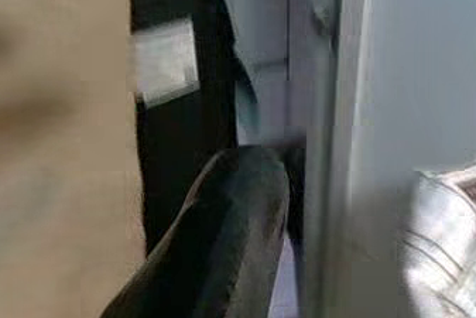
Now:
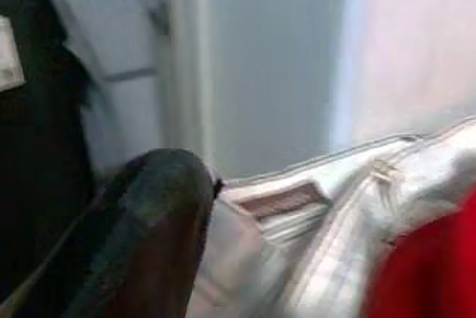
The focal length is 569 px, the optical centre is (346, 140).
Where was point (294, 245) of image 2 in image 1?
out of view
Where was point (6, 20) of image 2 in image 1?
[190, 24]
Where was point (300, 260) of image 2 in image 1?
out of view
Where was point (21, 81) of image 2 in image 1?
[196, 81]
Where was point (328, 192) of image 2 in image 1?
out of view
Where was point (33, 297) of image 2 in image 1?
on the gripper
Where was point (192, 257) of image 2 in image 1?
on the gripper
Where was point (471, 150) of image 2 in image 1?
out of view
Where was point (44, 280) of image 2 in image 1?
on the gripper
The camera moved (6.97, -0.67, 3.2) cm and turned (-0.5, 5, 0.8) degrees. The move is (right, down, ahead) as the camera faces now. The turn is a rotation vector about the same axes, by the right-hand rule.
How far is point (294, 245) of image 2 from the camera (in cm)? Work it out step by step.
In image 1: out of view, so can't triangulate
Estimated depth: about 22.8 cm
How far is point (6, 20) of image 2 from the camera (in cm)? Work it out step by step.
In image 1: (190, 24)
Lens distortion: small
With the camera's turn undone = (190, 24) rotated by (0.5, -5, -0.8) degrees = (133, 18)
Shift in x = 133 - 6 = 127 px
Pixels from centre = 133 - 346 = -213 px
Depth = (focal length * move right - pixels from centre * move ahead) / shift = (569 * 6.97 - (-213) * 3.2) / 127 = (3965.93 - (-681.6)) / 127 = 4647.53 / 127 = 36.6 cm
